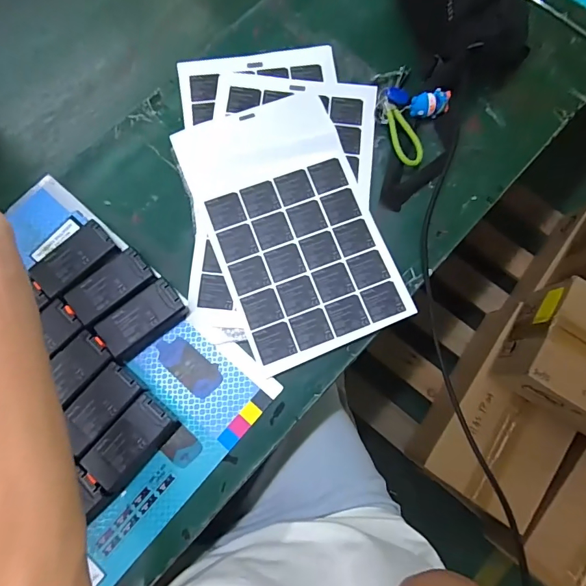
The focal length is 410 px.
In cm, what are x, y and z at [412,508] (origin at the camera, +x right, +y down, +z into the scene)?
(31.3, 56.2, 107.6)

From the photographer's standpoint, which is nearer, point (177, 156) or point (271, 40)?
point (177, 156)

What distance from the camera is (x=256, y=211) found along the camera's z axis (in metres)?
0.475

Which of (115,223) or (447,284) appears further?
(447,284)

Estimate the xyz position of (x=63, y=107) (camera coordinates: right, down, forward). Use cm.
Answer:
(-28.6, -23.2, 51.6)

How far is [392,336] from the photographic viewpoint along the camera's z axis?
41.69 inches

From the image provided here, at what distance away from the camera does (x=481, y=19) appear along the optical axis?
1.450 ft

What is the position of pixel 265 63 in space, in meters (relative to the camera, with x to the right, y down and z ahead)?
(-0.035, -0.289, 0.520)

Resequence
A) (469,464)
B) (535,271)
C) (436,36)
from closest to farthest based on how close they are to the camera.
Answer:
(436,36)
(469,464)
(535,271)

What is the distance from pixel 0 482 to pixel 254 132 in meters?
0.414

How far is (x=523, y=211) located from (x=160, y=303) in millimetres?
1034

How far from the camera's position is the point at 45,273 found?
439 mm

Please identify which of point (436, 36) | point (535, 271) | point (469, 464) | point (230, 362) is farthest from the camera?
point (535, 271)

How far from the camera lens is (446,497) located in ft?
3.526

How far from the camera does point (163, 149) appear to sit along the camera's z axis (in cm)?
49.3

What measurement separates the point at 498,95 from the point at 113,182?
0.486 meters

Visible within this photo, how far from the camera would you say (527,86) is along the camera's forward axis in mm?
516

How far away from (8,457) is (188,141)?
0.364 m

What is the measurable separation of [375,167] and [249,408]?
1.034ft

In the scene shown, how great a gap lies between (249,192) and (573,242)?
0.840 meters

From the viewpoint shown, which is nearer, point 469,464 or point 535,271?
point 469,464

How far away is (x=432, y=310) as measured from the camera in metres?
1.072

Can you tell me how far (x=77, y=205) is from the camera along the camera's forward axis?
484mm
